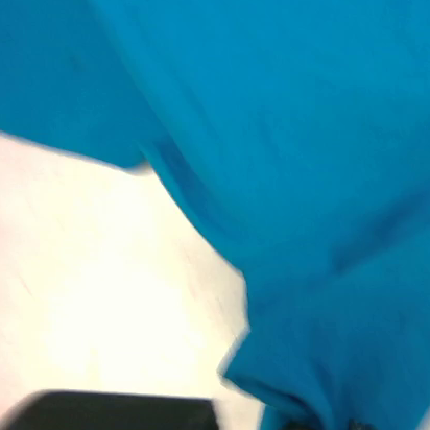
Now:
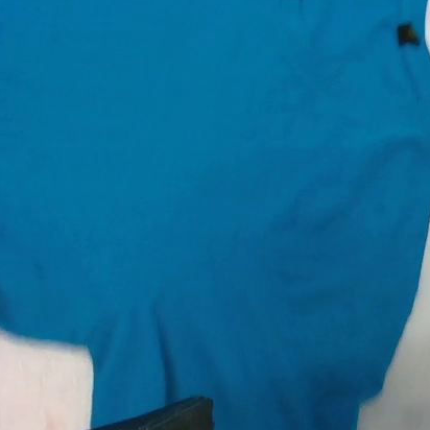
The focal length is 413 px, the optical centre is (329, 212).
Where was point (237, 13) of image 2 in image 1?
out of view
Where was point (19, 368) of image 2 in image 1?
[183, 276]
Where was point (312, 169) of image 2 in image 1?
out of view
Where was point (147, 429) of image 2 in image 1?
on the gripper
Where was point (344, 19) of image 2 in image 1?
out of view
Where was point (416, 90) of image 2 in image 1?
out of view
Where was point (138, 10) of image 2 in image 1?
out of view
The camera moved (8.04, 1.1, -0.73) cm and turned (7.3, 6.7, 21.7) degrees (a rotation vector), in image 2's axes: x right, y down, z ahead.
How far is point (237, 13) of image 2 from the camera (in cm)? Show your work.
In image 1: out of view, so can't triangulate
Estimated depth ~ 27.6 cm
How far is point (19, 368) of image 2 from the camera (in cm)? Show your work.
In image 1: (183, 276)
Lens distortion: too large to triangulate
Estimated depth ~ 20.7 cm
